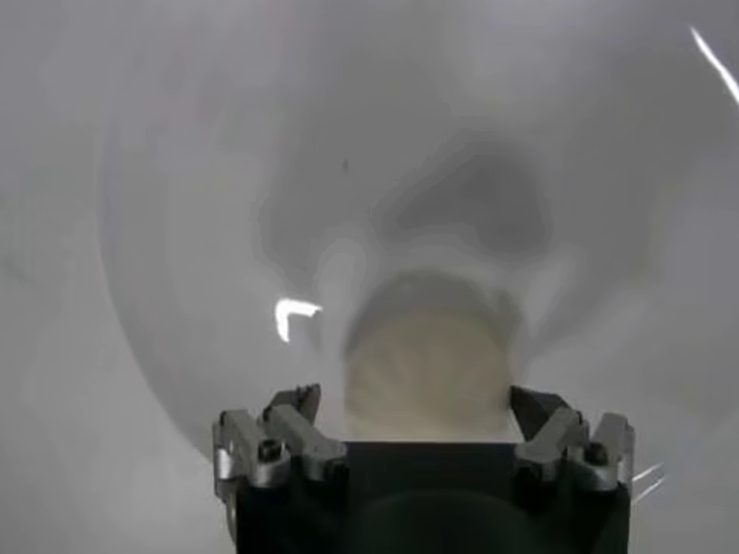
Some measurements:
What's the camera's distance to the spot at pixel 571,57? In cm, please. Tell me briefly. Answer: Along the camera's viewing axis, the spot at pixel 571,57 is 22cm out.
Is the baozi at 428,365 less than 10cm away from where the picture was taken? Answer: No.
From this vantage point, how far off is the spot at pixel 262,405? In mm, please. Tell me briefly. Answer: The spot at pixel 262,405 is at a depth of 253mm.
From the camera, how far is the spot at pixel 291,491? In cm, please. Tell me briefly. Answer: From the viewpoint of this photo, the spot at pixel 291,491 is 14cm away.
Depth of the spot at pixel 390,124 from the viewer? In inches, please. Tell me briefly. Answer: From where the picture was taken, the spot at pixel 390,124 is about 9in away.
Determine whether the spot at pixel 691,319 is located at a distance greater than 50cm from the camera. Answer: No.
